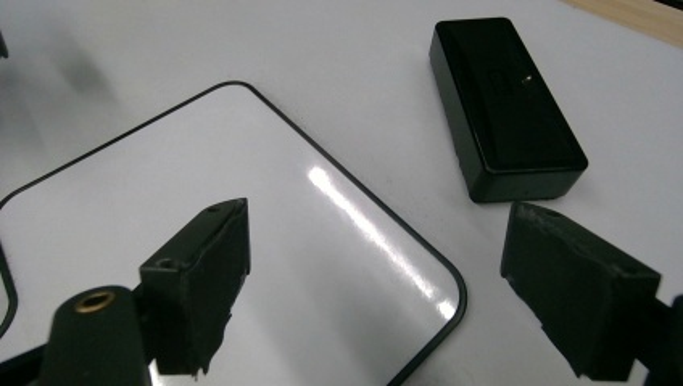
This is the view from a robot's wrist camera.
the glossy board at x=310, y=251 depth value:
16.6 centimetres
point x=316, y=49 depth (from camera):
26.1 centimetres
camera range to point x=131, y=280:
16.2 centimetres
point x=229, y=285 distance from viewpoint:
8.2 centimetres
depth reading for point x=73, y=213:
18.6 centimetres
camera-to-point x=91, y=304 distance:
6.1 centimetres
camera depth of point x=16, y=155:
21.7 centimetres
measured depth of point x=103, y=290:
6.4 centimetres
